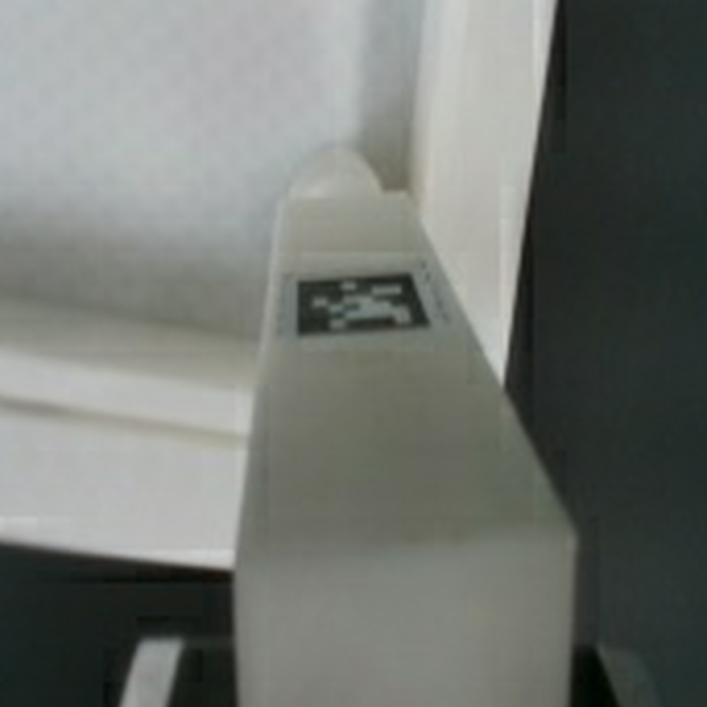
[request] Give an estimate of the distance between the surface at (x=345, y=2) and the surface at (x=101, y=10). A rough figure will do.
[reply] That's roughly 7 centimetres.
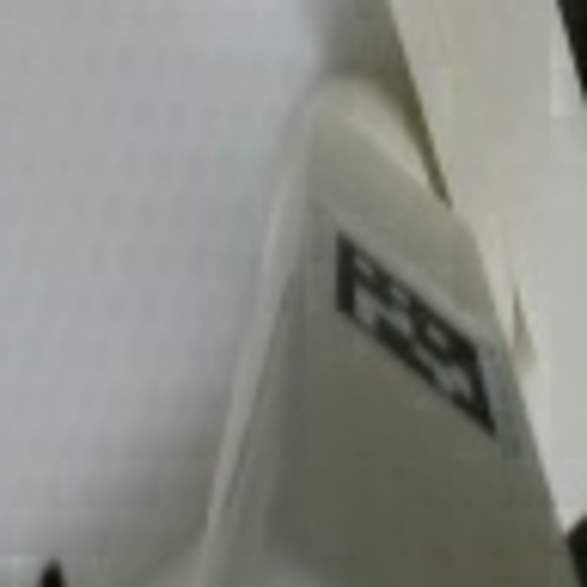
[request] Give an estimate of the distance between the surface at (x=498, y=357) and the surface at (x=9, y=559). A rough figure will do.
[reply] That's roughly 13 centimetres.
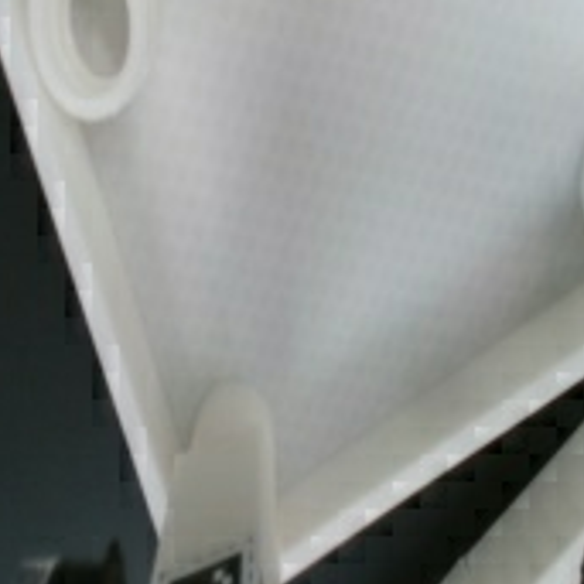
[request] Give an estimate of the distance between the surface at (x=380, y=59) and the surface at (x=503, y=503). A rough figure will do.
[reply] That's roughly 12 centimetres.
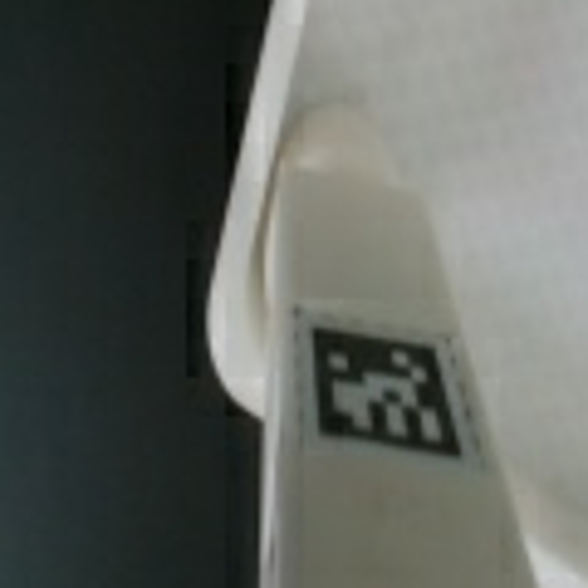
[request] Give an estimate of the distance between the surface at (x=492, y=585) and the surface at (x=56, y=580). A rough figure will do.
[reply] That's roughly 16 centimetres.
